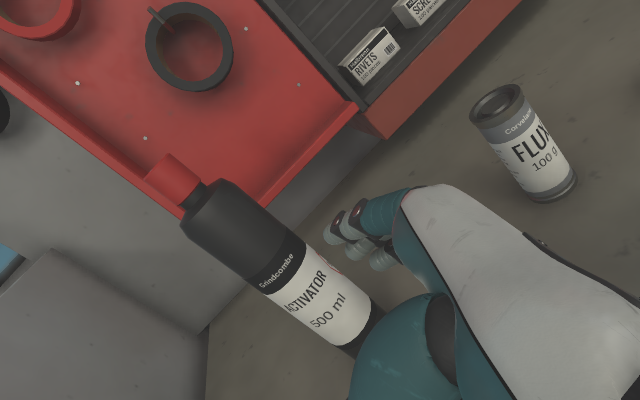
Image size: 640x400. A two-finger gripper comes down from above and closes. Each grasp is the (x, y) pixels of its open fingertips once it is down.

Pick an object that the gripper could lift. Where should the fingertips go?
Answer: [[475, 147], [546, 102]]

